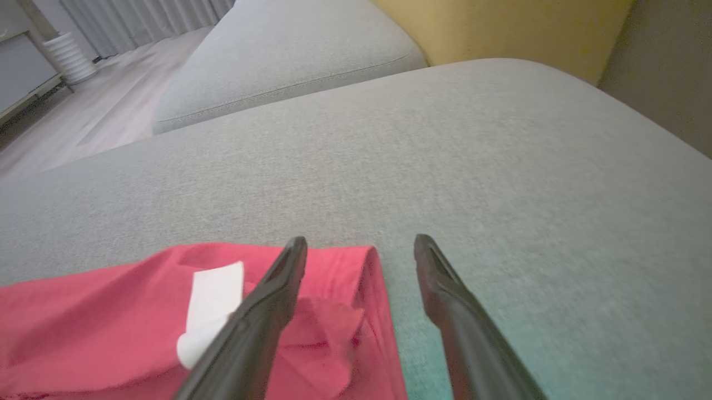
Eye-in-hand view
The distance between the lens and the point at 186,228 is 199 mm.
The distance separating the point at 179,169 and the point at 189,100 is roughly 324 mm.
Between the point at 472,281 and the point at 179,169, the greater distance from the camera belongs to the point at 179,169.
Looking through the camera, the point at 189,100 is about 492 mm away.
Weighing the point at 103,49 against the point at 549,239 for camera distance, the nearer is the point at 549,239.
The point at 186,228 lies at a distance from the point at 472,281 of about 196 mm.
